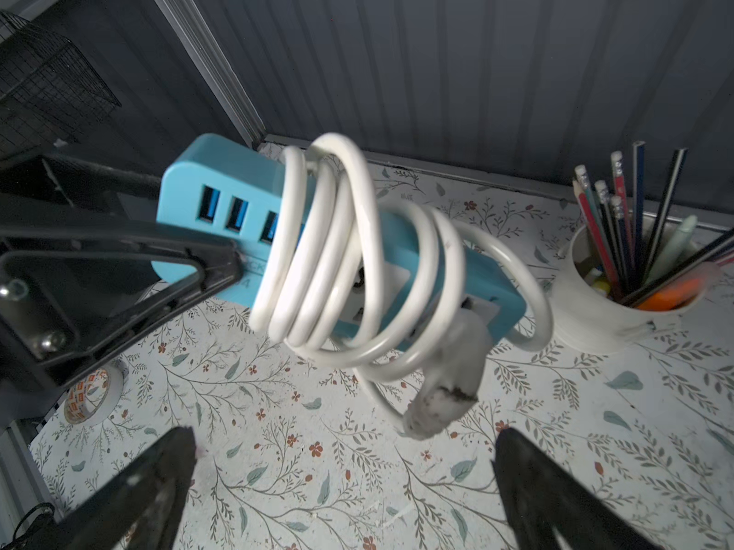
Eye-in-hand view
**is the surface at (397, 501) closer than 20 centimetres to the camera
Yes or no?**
no

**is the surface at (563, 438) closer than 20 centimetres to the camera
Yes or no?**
no

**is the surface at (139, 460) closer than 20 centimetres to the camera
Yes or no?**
yes

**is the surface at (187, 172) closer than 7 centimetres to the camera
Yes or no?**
no

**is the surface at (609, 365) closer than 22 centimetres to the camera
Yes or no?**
no

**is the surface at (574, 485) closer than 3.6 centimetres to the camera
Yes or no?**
no

